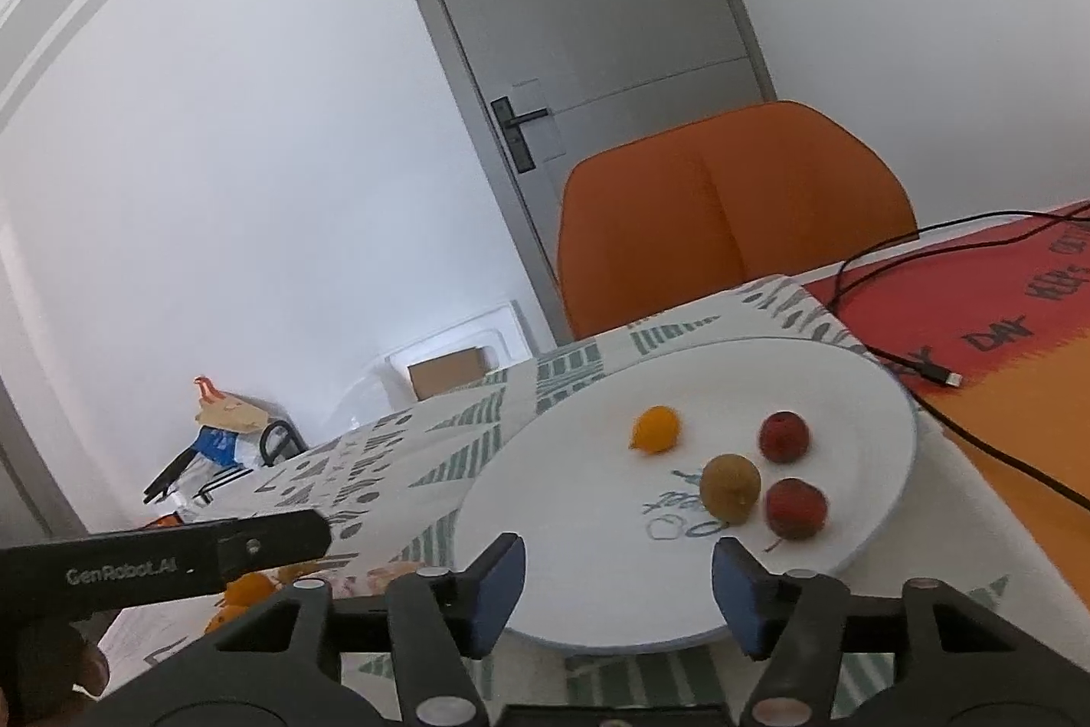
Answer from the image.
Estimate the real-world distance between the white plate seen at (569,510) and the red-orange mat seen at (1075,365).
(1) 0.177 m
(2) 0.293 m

2

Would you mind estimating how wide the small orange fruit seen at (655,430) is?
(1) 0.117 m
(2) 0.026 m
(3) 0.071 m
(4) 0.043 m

2

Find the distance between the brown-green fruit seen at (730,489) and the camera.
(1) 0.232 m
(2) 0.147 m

1

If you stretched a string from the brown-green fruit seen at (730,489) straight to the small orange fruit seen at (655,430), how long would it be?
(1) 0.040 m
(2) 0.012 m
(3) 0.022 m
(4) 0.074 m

4

